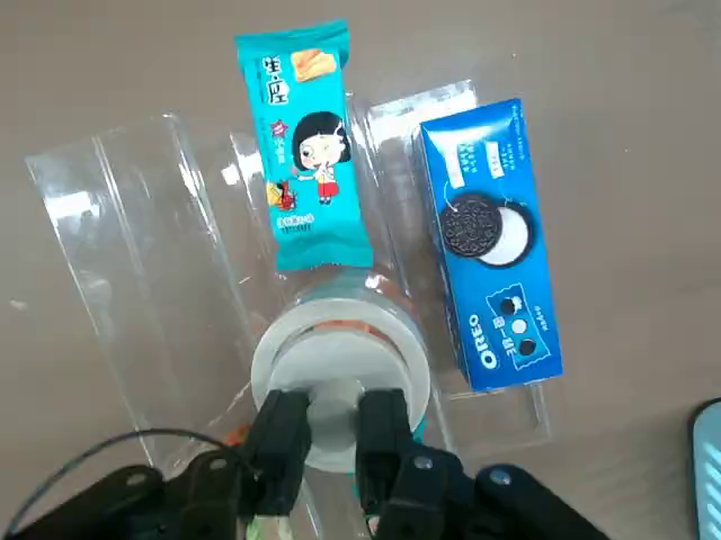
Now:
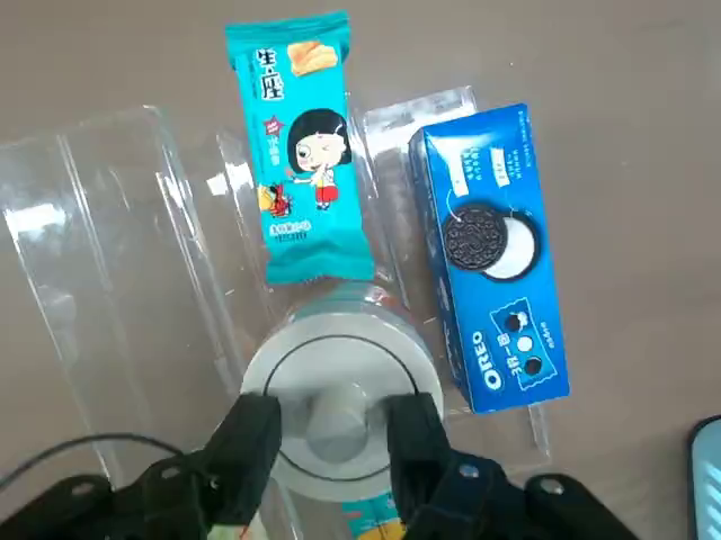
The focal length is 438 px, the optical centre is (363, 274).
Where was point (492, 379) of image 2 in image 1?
[488, 359]
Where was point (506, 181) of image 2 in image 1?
[500, 173]
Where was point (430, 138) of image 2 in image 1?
[428, 134]
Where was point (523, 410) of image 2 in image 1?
[522, 388]
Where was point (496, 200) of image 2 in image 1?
[491, 191]
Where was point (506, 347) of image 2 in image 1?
[501, 329]
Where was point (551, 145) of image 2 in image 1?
[553, 134]
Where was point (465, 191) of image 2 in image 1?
[461, 183]
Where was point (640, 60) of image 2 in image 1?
[644, 47]
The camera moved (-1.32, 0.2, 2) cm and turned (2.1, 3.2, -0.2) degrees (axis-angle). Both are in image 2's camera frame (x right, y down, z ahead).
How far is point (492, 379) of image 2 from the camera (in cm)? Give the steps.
Match in image 1: (488, 359)
Lens distortion: small
Without the rotation = (488, 359) rotated by (-2.1, -3.2, 0.2) degrees = (462, 375)
Parallax in x = 462 − 492 = -30 px
Pixels from centre = 462 − 363 = 99 px
Depth = (focal length × move right − pixels from centre × move ahead) / parallax = (438 × (-1.32) − 99 × 2) / (-30) = (-578.16 − 198) / (-30) = -776.16 / (-30) = 25.9 cm
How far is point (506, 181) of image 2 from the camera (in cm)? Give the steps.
Match in image 1: (500, 173)
Lens distortion: small
Without the rotation = (500, 173) rotated by (-2.1, -3.2, 0.2) degrees = (473, 192)
Parallax in x = 473 − 506 = -33 px
Pixels from centre = 473 − 363 = 110 px
Depth = (focal length × move right − pixels from centre × move ahead) / parallax = (438 × (-1.32) − 110 × 2) / (-33) = (-578.16 − 220) / (-33) = -798.16 / (-33) = 24.2 cm
